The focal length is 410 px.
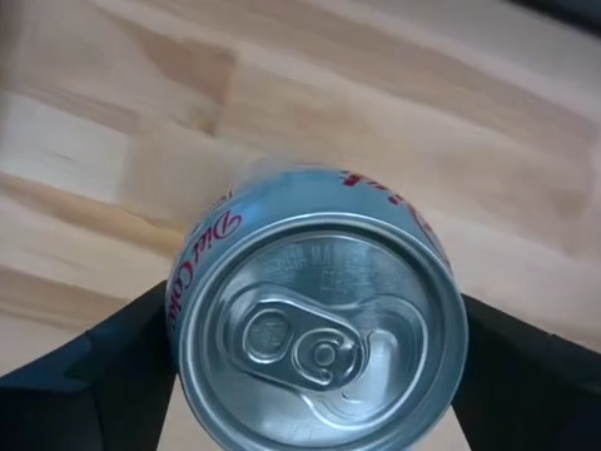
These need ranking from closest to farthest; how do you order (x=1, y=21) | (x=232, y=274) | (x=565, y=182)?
(x=232, y=274), (x=1, y=21), (x=565, y=182)

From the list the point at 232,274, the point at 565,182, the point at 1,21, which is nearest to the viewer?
the point at 232,274

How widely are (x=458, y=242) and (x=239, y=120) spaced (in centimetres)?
12.2

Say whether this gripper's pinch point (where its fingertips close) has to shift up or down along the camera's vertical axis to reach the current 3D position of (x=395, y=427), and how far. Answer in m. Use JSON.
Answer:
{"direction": "down", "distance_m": 0.018}

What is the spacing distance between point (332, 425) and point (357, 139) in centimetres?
13.8

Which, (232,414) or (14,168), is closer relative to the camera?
(232,414)

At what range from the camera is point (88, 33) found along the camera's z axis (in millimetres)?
165

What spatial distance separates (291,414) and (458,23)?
0.180m

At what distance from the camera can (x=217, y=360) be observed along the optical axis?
0.071 metres

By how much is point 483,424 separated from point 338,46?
0.504ft

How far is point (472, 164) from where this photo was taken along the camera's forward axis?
19.9 cm

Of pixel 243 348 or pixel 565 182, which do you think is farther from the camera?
pixel 565 182

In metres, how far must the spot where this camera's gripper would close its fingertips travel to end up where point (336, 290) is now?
0.039

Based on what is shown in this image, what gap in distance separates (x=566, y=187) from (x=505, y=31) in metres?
0.081

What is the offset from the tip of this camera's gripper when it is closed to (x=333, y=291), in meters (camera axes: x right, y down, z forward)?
(0.005, -0.009, -0.037)

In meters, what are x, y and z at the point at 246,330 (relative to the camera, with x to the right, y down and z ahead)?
(-0.010, 0.018, 0.071)

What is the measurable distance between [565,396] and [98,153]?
0.182 meters

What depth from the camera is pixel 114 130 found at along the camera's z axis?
175mm

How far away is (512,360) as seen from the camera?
7.5 cm

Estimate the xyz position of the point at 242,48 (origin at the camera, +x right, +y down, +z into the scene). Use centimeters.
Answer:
(-2.6, -7.7, 17.4)

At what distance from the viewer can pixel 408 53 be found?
18.4cm

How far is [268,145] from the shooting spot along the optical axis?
18.5cm

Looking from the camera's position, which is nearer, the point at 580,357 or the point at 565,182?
the point at 580,357

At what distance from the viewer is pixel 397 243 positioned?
73 millimetres

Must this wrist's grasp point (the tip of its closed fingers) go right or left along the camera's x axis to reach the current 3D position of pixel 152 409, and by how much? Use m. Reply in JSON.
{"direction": "left", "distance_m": 0.031}

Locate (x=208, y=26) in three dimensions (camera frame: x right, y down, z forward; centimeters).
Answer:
(-4.0, -8.5, 17.1)

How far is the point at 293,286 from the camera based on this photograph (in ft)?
0.234
